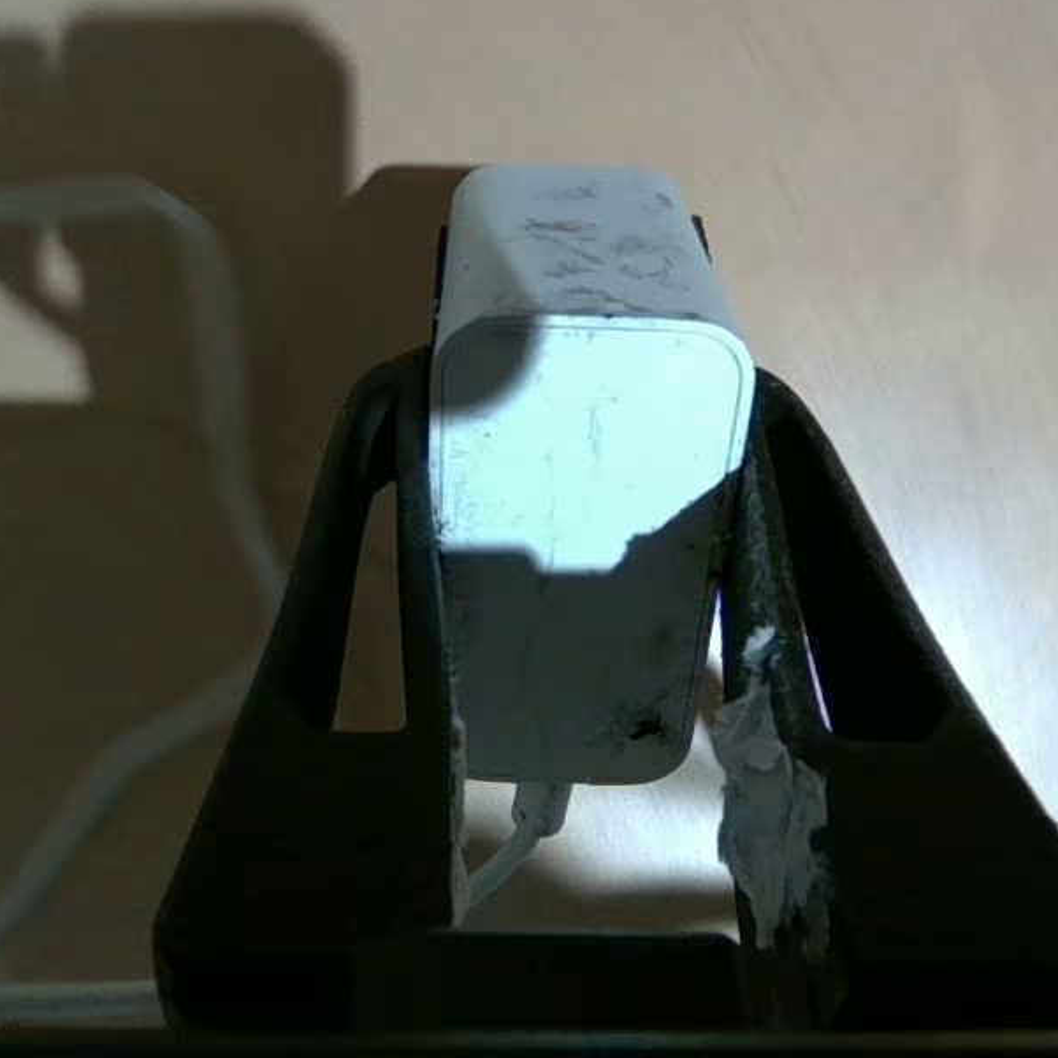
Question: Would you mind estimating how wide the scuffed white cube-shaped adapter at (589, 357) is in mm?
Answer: 28

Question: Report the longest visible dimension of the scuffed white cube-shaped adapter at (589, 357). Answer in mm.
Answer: 69

